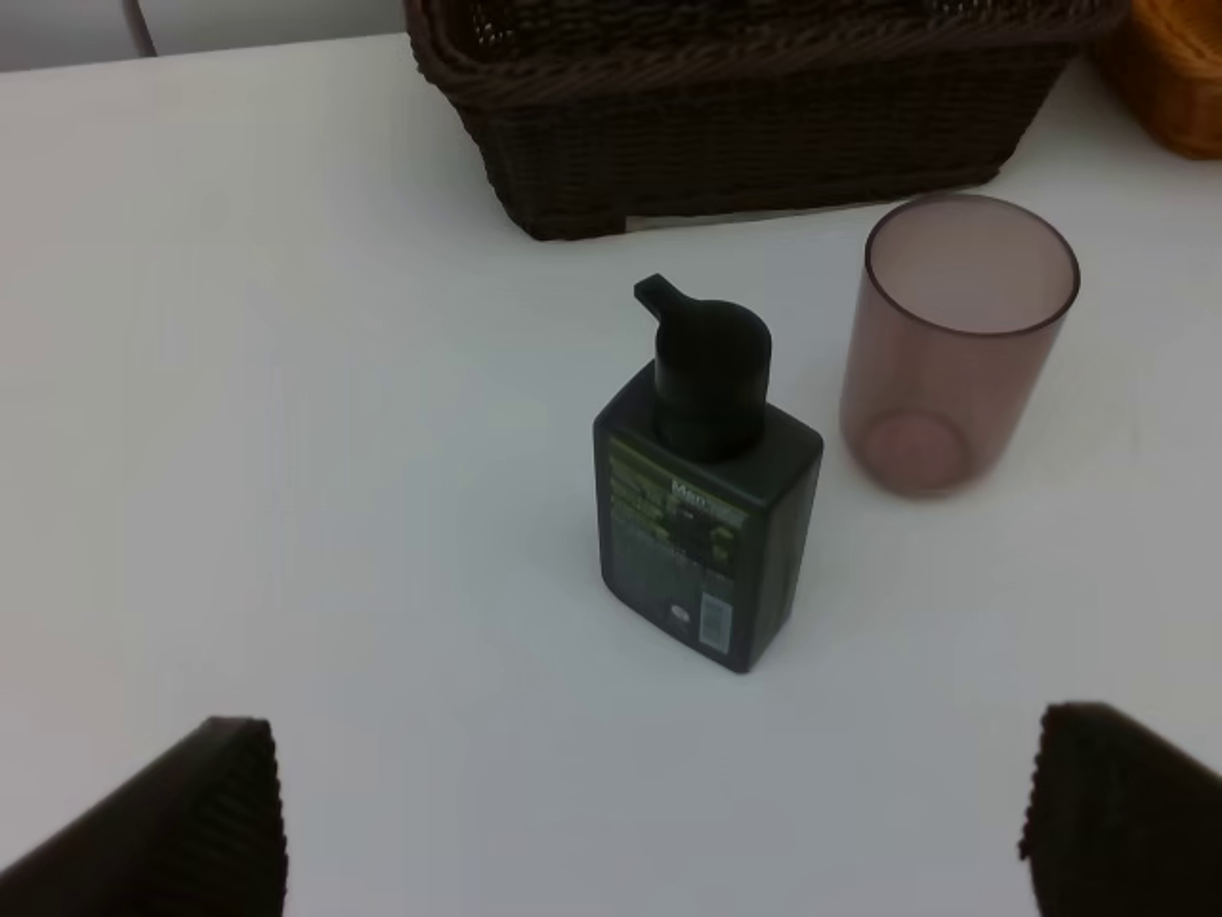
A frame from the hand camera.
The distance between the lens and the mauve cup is 0.362 m.
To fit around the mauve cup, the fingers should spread 0.064 m.
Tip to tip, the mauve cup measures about 0.112 m.
